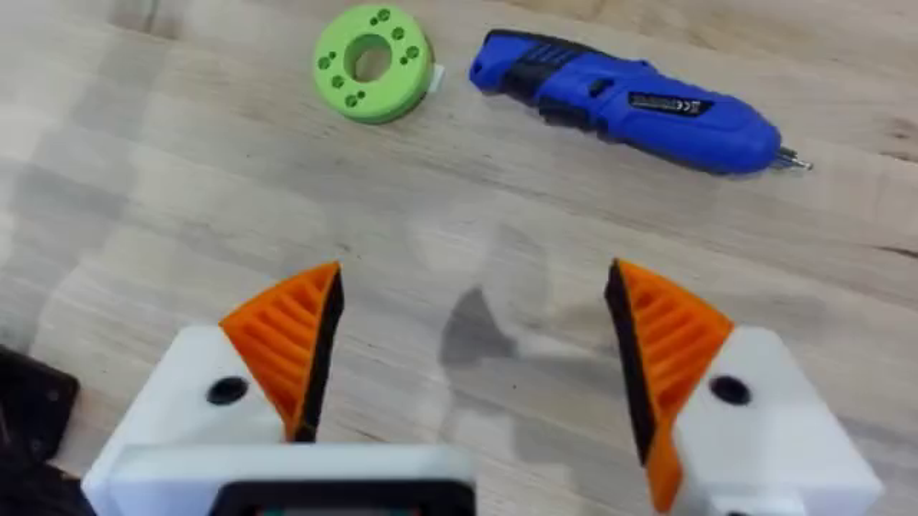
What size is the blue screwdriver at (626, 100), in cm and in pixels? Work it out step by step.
Real size ≈ 22.1 cm
Edges: (478, 54), (797, 154)
Size in pixels = √((797 - 478)² + (154 - 54)²) = 334 px
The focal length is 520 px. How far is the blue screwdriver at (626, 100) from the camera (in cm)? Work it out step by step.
Depth = focal length · real size / size in pixels = 520 · 22.1 / 334 = 34.4 cm
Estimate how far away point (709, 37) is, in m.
0.370
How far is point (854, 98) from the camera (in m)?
0.351
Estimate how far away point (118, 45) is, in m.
0.448
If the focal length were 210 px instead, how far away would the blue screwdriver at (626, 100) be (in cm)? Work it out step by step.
Depth = focal length · real size / size in pixels = 210 · 22.1 / 334 = 13.9 cm
